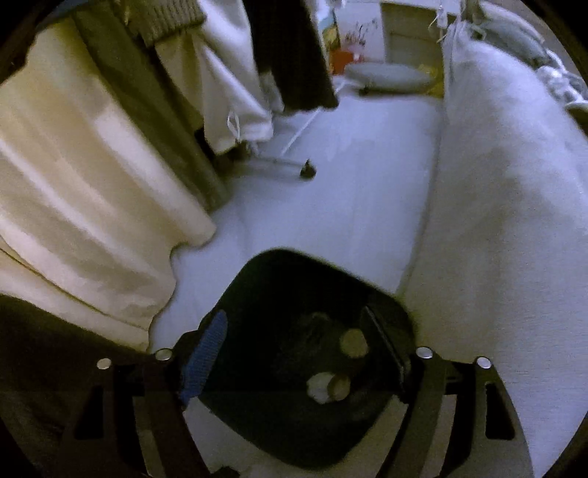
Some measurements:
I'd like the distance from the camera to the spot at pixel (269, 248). Maybe 61.2 centimetres.
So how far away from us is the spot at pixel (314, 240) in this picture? About 58.6 centimetres.
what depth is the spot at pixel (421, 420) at That's 4.1 centimetres.
